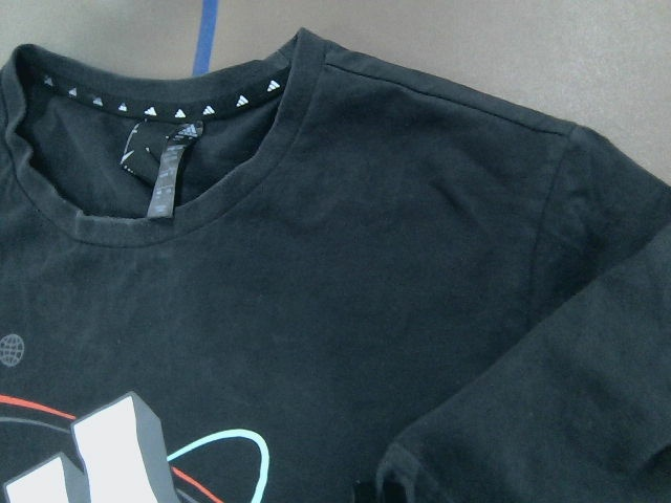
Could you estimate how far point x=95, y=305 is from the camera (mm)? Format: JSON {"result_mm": 263}
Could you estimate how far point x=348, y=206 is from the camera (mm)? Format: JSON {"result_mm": 243}
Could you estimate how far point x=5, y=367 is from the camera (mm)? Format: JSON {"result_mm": 269}
